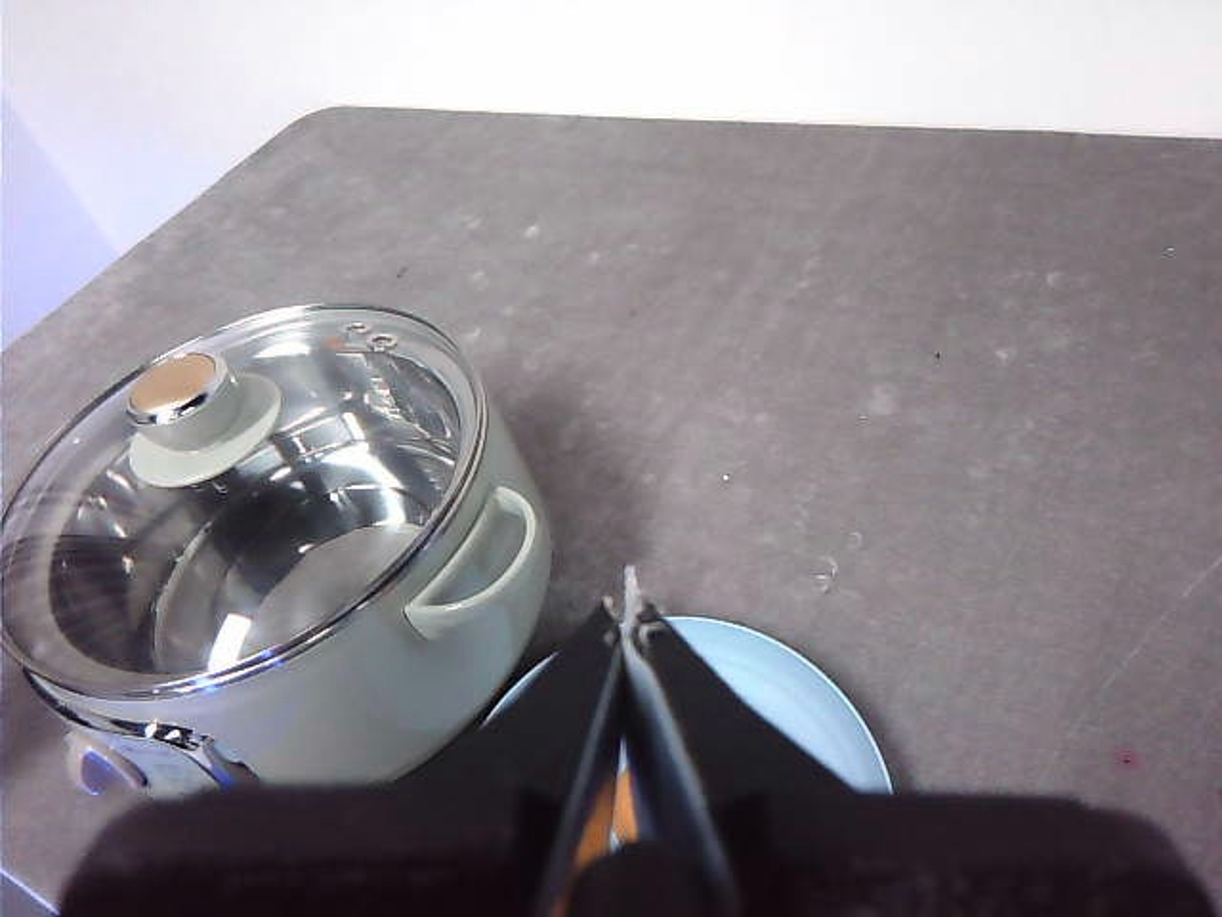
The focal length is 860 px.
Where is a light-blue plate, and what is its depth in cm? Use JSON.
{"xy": [778, 682], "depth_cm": 41.5}
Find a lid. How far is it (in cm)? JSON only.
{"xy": [260, 478], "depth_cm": 50.8}
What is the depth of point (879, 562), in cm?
46.4
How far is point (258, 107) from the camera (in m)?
1.10
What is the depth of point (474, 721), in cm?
42.9
